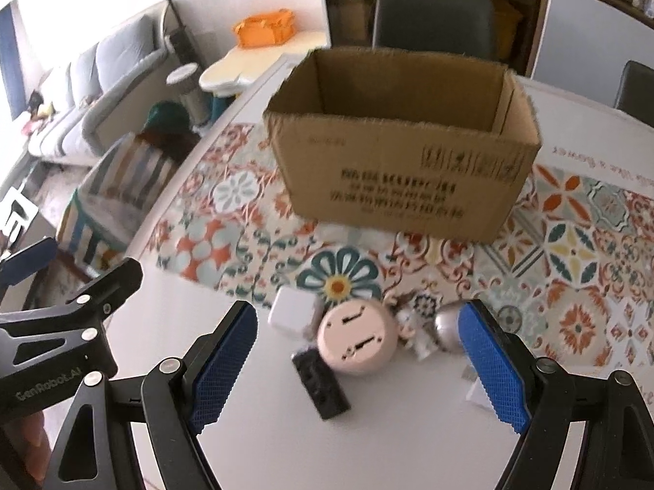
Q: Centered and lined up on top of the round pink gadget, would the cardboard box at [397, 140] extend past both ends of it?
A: Yes
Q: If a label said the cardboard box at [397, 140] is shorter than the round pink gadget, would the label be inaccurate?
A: Yes
